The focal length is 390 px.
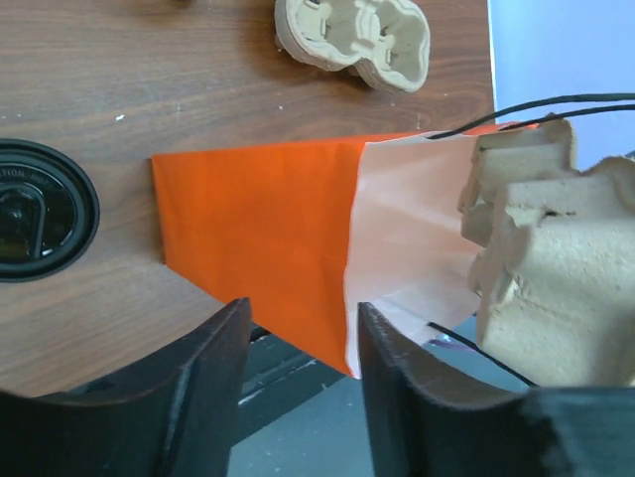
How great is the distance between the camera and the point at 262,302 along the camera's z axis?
0.806 feet

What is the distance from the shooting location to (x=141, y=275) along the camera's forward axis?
377mm

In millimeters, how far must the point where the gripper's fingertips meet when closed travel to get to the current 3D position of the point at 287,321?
82

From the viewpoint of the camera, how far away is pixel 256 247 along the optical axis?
0.241 m

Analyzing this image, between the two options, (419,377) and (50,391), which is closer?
(419,377)

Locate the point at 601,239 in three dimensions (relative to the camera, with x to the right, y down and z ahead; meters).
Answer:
(0.096, -0.001, 0.133)

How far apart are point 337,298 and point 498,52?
0.746 m

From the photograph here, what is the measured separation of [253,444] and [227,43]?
0.459m

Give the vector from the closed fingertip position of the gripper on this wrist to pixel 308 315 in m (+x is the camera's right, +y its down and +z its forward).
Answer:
(0.000, 0.015, 0.060)

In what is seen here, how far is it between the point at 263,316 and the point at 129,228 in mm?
197

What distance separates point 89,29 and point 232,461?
467 millimetres

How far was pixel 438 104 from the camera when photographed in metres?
0.623

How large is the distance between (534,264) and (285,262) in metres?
0.125

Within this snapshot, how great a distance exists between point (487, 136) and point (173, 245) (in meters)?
0.275

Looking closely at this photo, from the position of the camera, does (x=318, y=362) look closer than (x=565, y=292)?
No

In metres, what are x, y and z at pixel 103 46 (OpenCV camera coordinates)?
(-0.195, -0.173, 0.338)

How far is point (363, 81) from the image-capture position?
523mm

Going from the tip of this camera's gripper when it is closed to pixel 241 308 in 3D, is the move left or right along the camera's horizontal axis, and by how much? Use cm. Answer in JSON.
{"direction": "left", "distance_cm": 1.9}

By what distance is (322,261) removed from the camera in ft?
0.628

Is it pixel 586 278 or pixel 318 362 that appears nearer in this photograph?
pixel 586 278

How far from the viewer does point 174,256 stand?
35.8 centimetres

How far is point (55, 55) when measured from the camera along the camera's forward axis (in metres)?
0.318

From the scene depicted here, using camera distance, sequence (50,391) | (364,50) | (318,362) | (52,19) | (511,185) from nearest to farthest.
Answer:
1. (511,185)
2. (52,19)
3. (50,391)
4. (364,50)
5. (318,362)

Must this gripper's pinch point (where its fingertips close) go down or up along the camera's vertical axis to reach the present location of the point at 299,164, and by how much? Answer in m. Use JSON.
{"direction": "up", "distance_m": 0.064}

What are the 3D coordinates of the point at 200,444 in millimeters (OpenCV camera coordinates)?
(-27, 45, 85)

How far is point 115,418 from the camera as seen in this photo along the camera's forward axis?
0.049 m

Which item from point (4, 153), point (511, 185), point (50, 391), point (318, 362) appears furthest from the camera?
point (318, 362)
